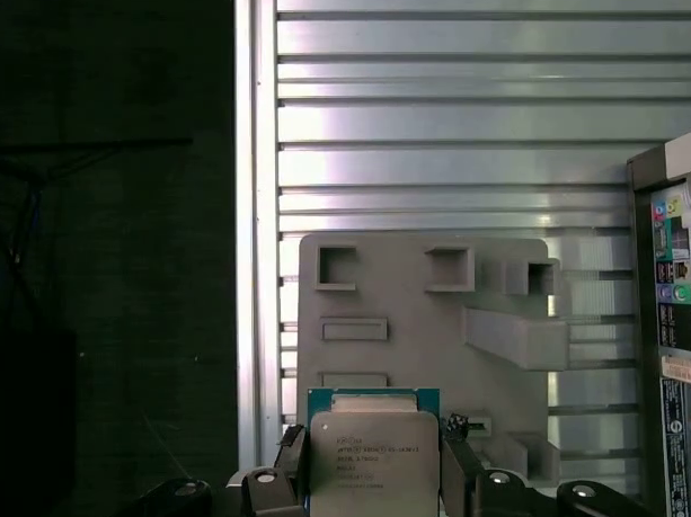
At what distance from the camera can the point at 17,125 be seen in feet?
4.070

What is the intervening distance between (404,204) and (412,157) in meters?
0.043

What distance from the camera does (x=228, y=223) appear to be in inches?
48.42

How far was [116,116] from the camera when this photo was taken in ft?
4.081

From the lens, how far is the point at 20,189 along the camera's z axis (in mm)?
1164

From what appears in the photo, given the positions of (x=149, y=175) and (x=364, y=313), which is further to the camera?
(x=149, y=175)

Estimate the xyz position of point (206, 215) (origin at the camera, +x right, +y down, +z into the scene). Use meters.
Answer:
(-0.381, -0.118, 1.231)

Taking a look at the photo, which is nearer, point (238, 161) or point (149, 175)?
point (238, 161)

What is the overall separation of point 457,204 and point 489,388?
0.164m

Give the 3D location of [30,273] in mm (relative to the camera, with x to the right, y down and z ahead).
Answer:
(-867, 40, 1218)

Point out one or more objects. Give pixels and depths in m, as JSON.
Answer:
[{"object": "grey plastic tray", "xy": [416, 295], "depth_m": 0.387}, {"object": "cpu", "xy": [375, 472], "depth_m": 0.145}]

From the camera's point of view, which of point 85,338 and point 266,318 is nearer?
point 266,318

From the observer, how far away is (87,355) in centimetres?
120.6

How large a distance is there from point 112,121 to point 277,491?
4.520ft

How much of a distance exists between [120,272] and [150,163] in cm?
31.0

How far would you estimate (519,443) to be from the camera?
0.358 metres

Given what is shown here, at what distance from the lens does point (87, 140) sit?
124.1 centimetres

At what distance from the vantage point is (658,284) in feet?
1.239
